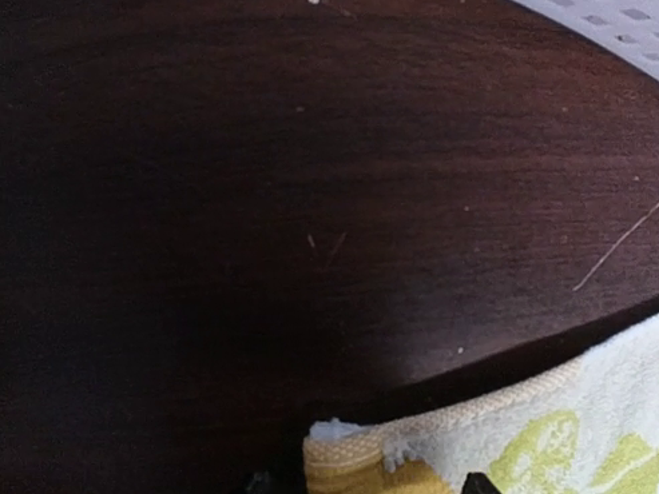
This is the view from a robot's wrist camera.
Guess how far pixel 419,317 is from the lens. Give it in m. 0.102 m
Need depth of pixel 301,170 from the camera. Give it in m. 0.096 m
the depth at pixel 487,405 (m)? 0.102 m
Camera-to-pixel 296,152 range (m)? 0.095 m
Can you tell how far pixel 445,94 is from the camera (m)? 0.099 m
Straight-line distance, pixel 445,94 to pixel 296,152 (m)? 0.038 m
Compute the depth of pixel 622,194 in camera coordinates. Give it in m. 0.110 m
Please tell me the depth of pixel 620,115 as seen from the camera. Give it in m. 0.108 m
